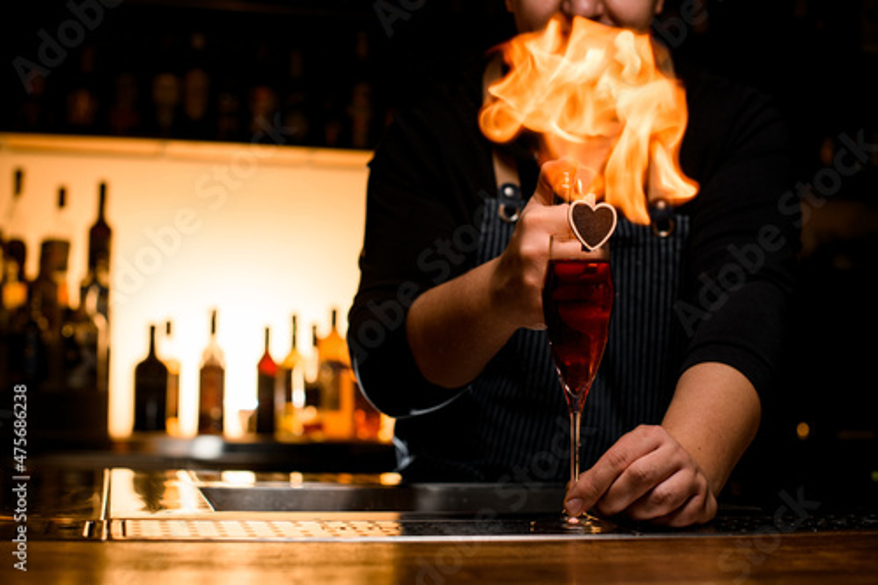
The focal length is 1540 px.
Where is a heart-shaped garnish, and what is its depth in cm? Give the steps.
Location: (592, 222)
Edge pixels: (583, 199), (601, 245)
Size in the image = sqrt((601 - 583)^2 + (245 - 199)^2) = 49 px
Actual size ≈ 3.2 cm
Depth = focal length * actual size / size in the image = 1540 * 3.2 / 49 = 100.6 cm
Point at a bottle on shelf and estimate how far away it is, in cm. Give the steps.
Location: (55, 299)
Edge pixels: (55, 389), (62, 187)
Size in the image = sqrt((62 - 55)^2 + (389 - 187)^2) = 202 px
Actual size ≈ 31.8 cm
Depth = focal length * actual size / size in the image = 1540 * 31.8 / 202 = 242.4 cm
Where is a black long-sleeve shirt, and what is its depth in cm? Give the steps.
Location: (650, 285)
Edge pixels: (352, 352), (794, 218)
Size in the image = sqrt((794 - 352)^2 + (352 - 218)^2) = 462 px
Actual size ≈ 43.5 cm
Depth = focal length * actual size / size in the image = 1540 * 43.5 / 462 = 145.0 cm
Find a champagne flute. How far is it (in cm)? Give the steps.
Location: (578, 332)
Edge pixels: (571, 234), (578, 529)
Size in the image = sqrt((578 - 571)^2 + (529 - 234)^2) = 295 px
Actual size ≈ 20.2 cm
Depth = focal length * actual size / size in the image = 1540 * 20.2 / 295 = 105.5 cm
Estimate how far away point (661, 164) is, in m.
1.446
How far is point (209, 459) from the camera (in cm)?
227.5
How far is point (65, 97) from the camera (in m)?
2.494
